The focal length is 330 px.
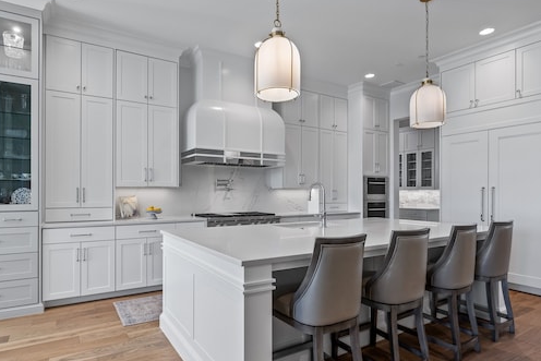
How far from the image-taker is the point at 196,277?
204 centimetres

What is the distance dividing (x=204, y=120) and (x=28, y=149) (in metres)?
1.90

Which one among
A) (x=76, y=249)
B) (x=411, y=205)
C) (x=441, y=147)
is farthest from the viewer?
(x=411, y=205)

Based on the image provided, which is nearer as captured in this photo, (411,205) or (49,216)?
(49,216)

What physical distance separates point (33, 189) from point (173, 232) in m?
1.69

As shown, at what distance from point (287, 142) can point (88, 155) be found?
9.36 ft

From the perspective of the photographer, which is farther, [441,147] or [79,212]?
[441,147]

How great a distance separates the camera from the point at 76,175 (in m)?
3.50

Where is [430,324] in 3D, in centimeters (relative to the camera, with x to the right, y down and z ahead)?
(142, 129, 298)

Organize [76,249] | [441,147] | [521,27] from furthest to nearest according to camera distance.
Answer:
[441,147] > [521,27] > [76,249]

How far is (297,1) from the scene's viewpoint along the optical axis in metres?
3.27

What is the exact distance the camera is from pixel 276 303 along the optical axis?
1844 mm

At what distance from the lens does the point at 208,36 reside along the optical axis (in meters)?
3.97

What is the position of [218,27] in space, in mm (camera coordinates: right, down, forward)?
(-598, -1729, 3768)

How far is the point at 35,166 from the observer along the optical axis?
3059mm

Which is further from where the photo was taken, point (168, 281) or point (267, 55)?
point (168, 281)

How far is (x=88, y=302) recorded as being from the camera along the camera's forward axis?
3.37m

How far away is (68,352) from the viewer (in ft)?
7.52

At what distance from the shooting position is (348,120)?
6028mm

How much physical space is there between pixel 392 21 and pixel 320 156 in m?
2.37

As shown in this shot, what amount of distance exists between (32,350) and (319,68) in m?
4.73

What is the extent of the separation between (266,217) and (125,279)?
1.93 metres

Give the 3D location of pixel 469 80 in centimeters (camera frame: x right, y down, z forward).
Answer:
(257, -129, 449)
